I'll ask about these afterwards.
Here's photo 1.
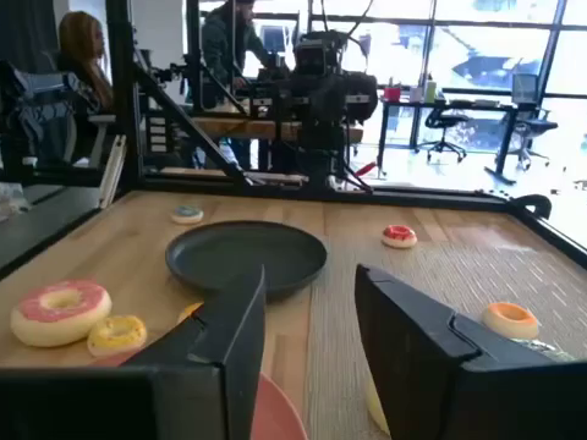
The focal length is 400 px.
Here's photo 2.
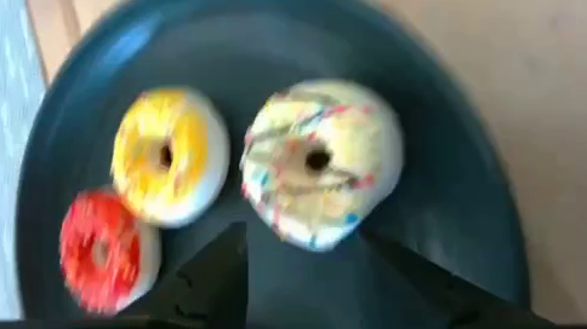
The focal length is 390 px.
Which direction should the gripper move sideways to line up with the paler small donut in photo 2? Left
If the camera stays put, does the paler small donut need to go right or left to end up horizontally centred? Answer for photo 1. Right
